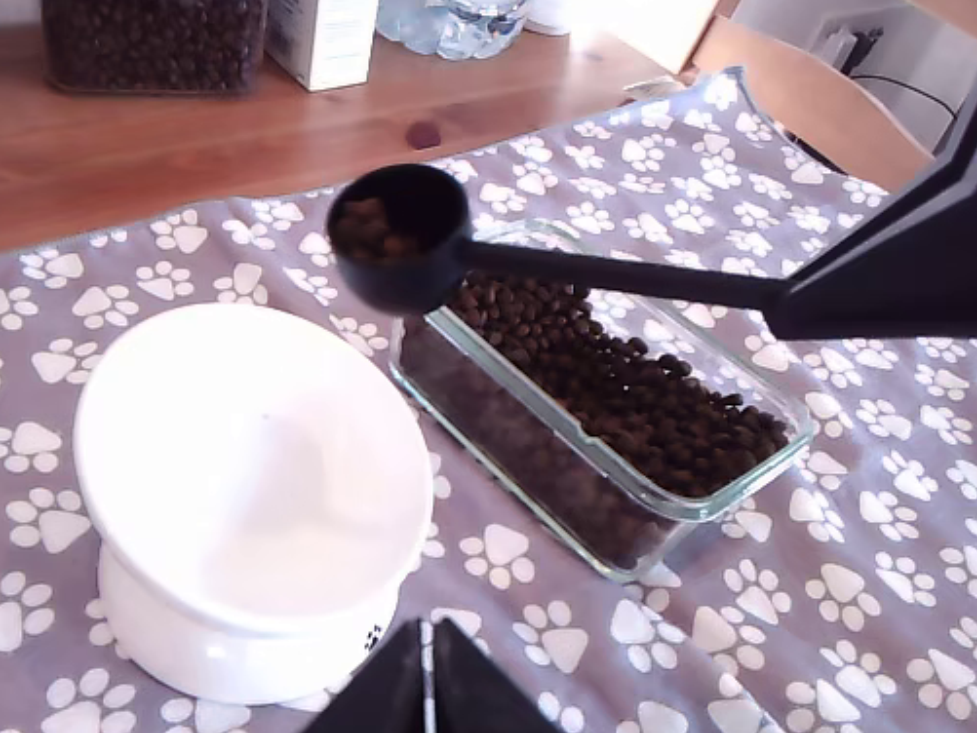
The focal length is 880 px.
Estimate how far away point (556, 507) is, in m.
0.389
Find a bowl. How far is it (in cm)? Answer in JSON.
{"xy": [256, 474], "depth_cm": 34.5}
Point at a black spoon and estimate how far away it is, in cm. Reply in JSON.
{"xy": [426, 199], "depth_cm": 26.3}
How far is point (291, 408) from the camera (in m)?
0.354
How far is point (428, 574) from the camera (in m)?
0.376
